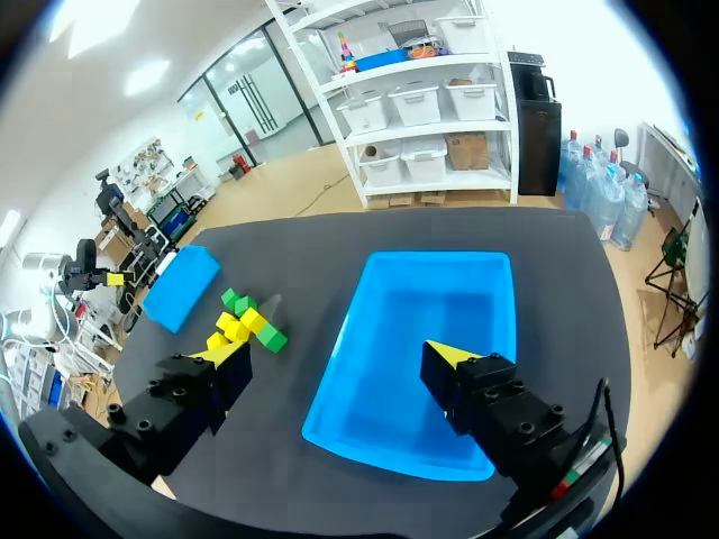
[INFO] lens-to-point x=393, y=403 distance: 22.8 centimeters
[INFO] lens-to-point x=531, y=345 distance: 20.2 centimeters
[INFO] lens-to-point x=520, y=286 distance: 25.4 centimeters
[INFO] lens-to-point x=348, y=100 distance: 144.9 centimeters
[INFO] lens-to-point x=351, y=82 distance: 107.9 centimeters
